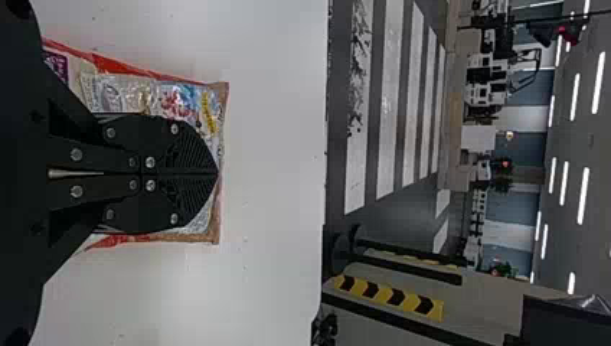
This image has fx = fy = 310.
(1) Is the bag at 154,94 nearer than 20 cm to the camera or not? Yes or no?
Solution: no
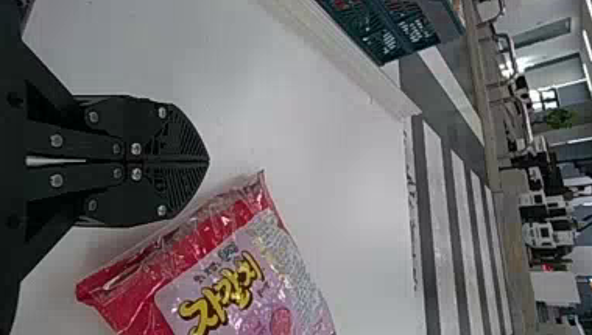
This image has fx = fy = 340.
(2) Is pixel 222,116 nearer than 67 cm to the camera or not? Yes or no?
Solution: yes
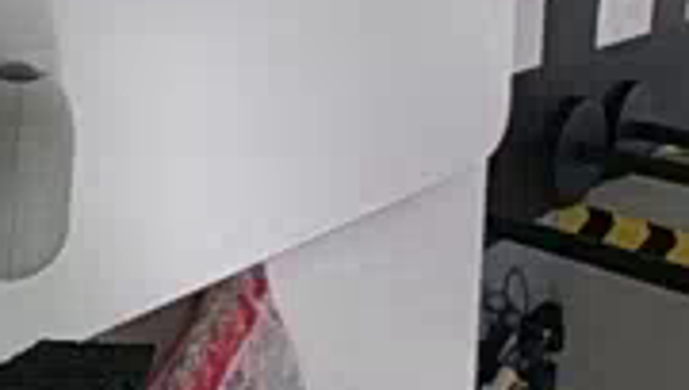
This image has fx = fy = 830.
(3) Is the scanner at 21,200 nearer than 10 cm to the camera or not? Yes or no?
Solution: no
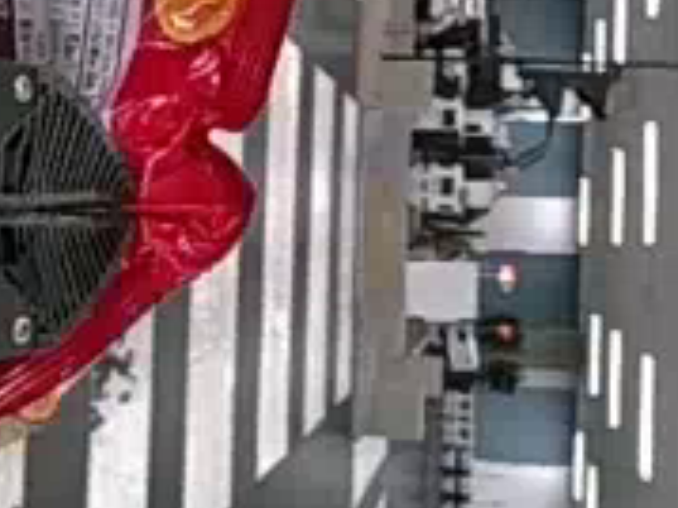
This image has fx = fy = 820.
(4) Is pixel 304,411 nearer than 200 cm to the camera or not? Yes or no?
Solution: no
